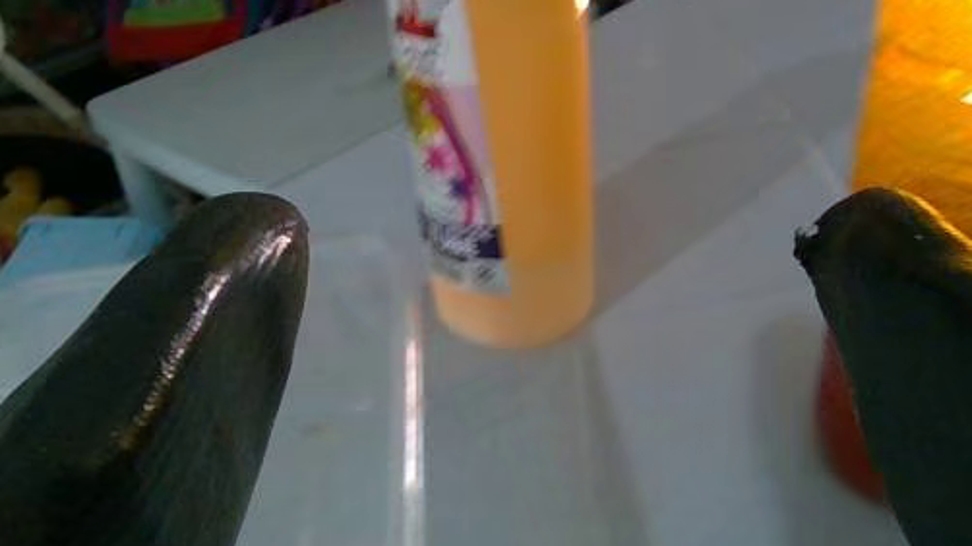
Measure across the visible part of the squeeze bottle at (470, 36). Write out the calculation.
Actual size ≈ 5.2 cm
Endpoints: (390, 40), (587, 32)
Size in pixels = √((587 - 390)² + (40 - 32)²) = 197 px
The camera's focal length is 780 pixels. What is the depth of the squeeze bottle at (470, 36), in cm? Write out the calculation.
Depth = focal length · actual size / size in pixels = 780 · 5.2 / 197 = 20.6 cm
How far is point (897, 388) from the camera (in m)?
0.082
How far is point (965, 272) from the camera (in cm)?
7.4
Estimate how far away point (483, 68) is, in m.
0.198
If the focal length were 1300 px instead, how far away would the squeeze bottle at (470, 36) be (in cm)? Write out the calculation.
Depth = focal length · actual size / size in pixels = 1300 · 5.2 / 197 = 34.3 cm
